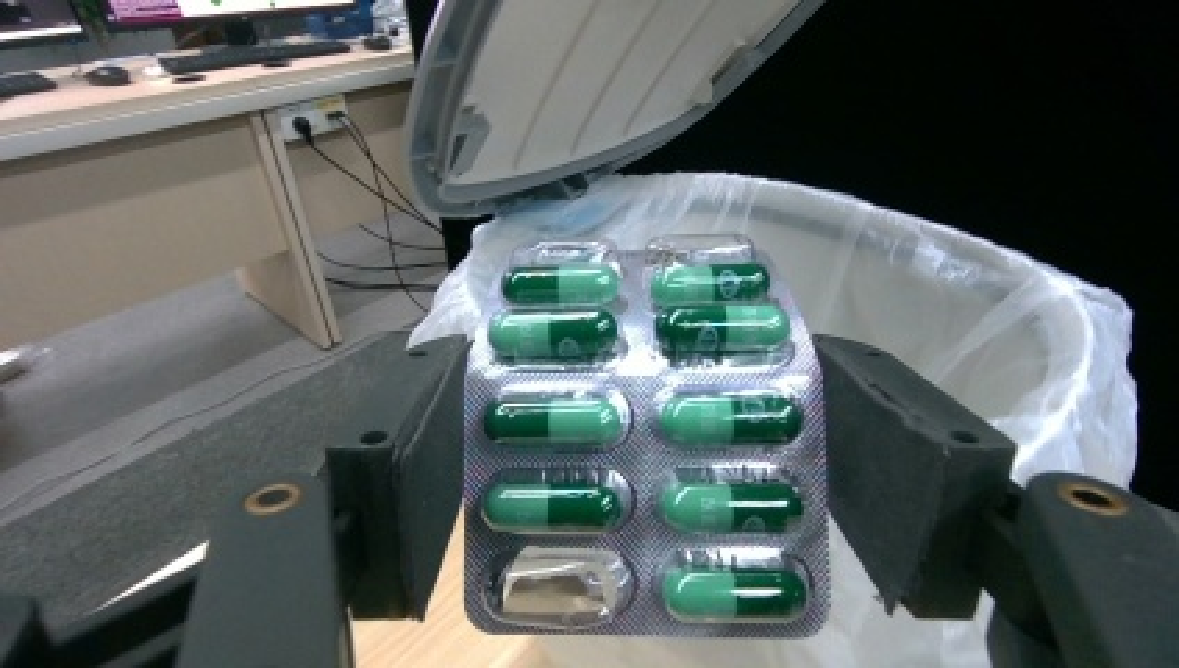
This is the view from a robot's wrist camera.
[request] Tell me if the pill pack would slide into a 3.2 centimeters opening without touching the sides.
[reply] No.
